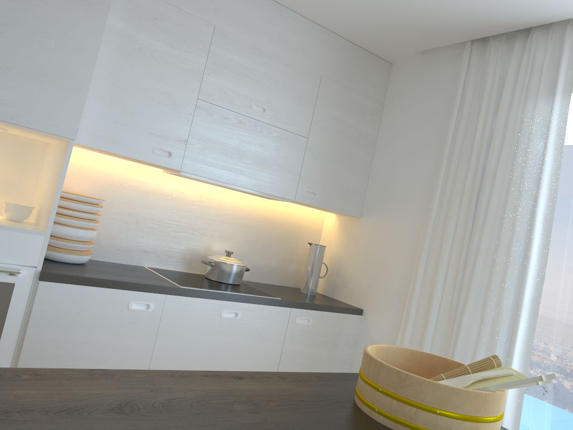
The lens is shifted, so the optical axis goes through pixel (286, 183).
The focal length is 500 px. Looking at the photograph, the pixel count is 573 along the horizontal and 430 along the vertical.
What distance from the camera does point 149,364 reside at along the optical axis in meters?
2.48

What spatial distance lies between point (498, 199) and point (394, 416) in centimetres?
172

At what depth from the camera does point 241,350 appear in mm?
2780

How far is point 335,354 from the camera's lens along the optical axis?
10.4ft

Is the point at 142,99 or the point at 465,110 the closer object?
the point at 142,99

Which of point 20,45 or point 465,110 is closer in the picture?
point 20,45

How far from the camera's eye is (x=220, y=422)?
101 centimetres

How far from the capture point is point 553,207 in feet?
7.99

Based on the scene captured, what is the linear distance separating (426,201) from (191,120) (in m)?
1.51

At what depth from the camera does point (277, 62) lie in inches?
120

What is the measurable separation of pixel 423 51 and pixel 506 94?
2.74ft

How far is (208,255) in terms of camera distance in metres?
3.29

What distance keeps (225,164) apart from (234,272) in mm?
693

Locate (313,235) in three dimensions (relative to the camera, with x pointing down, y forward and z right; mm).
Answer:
(395, 3785, 207)

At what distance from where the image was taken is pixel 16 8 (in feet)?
6.80

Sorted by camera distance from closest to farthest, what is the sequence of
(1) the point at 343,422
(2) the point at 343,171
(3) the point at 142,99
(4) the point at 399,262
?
(1) the point at 343,422
(3) the point at 142,99
(4) the point at 399,262
(2) the point at 343,171

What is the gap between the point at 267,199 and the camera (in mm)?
3531

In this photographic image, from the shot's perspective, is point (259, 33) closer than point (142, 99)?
No

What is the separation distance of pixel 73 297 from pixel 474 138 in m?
2.26

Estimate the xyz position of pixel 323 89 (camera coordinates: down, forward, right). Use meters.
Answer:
(-0.62, 3.27, 0.25)

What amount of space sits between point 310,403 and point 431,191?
6.83 feet

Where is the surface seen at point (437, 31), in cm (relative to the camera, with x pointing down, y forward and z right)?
(-91, 295, 90)

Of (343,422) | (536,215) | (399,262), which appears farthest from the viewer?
(399,262)
